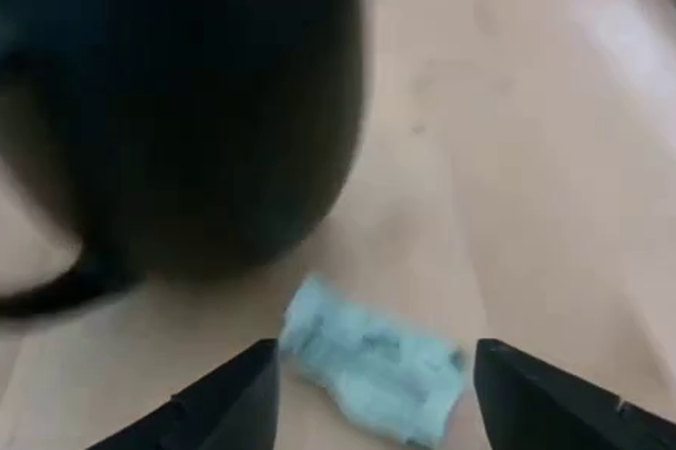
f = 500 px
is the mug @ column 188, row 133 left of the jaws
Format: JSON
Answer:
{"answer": true}
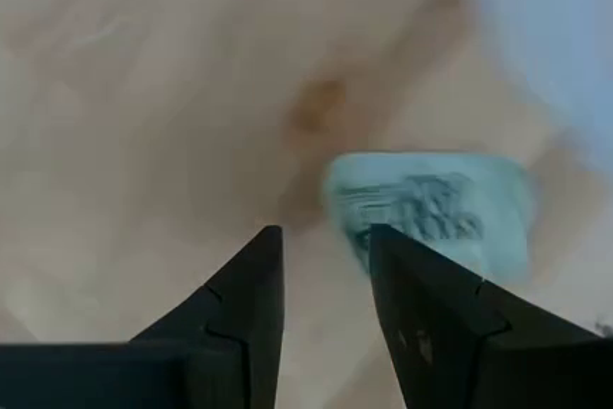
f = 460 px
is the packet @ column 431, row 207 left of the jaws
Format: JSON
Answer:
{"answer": false}
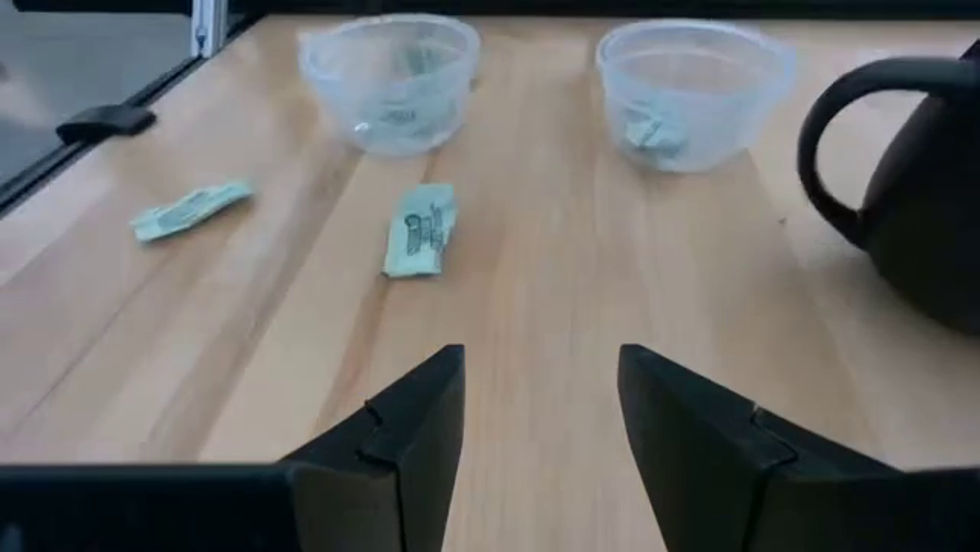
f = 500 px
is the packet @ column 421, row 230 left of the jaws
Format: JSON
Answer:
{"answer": true}
